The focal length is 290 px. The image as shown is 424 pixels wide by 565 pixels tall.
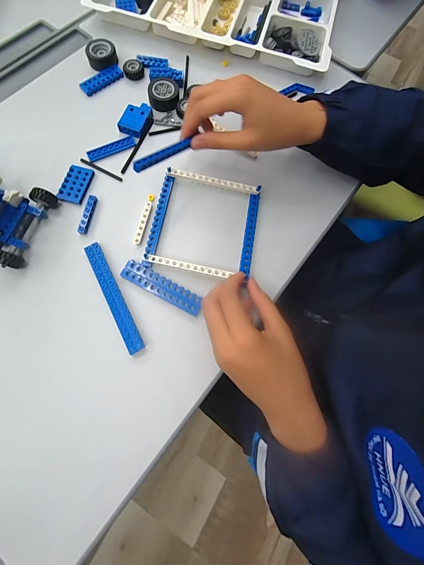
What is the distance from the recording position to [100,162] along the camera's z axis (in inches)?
13.32

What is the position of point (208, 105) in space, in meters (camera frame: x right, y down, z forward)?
(-0.004, -0.180, 0.257)

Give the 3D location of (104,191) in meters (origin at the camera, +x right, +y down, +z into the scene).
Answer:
(-0.137, -0.119, 0.337)

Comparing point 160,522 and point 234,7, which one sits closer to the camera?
point 234,7

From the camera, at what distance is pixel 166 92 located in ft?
1.138

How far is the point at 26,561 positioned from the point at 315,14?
29.95 inches

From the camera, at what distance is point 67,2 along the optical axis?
37.5 centimetres

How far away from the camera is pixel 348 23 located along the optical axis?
44.5 cm

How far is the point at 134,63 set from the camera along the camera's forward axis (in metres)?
0.353

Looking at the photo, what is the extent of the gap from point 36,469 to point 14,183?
303 millimetres

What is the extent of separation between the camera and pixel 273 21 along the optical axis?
0.380 metres

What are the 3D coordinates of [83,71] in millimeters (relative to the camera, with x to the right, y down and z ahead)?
(-191, -312, 356)

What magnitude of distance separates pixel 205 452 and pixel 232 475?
0.091 metres

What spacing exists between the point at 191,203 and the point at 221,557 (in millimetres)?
912

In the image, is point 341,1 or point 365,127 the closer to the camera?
point 365,127

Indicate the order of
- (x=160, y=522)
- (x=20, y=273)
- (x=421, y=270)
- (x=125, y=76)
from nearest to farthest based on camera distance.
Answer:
(x=421, y=270) → (x=20, y=273) → (x=125, y=76) → (x=160, y=522)

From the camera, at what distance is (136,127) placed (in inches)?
13.30

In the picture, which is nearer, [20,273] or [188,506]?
[20,273]

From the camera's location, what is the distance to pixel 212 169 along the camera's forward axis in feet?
1.192

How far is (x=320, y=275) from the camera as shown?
17.74 inches

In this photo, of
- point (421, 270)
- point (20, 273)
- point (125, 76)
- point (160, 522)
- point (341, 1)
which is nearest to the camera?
point (421, 270)

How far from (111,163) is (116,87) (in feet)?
0.429

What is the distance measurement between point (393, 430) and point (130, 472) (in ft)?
0.745
